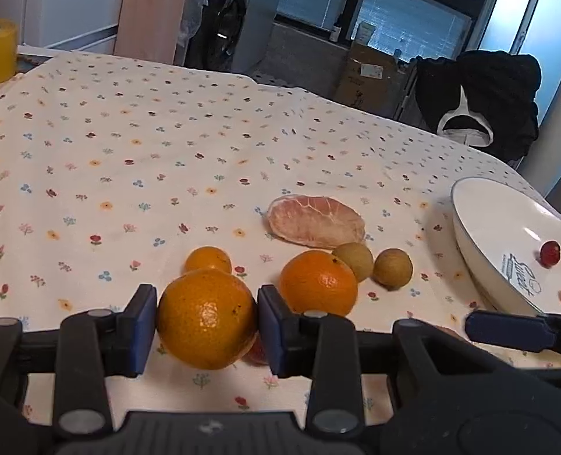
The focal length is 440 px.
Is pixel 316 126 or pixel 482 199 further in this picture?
pixel 316 126

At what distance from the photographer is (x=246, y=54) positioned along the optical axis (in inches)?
92.15

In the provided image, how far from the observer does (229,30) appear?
183.6cm

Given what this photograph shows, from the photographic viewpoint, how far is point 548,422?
5.8cm

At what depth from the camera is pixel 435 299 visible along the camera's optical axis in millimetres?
293

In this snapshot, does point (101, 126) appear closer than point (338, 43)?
Yes

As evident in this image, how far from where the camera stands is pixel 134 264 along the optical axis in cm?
22.9

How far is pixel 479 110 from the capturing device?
3.807ft

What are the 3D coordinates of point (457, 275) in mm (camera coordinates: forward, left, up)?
(323, -142, -40)

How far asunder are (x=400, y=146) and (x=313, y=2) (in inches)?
98.59

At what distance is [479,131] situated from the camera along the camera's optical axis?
1178 millimetres

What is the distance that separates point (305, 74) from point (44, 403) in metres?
2.830

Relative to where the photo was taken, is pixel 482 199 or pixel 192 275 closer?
pixel 192 275

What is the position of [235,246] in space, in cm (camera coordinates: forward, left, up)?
(26.7, 2.7, -1.2)

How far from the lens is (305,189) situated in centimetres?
34.7

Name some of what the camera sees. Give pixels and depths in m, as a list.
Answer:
- orange (206, 319): 0.136 m
- table (109, 165): 0.290 m

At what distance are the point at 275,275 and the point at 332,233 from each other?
0.191 feet

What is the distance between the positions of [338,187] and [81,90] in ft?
0.830
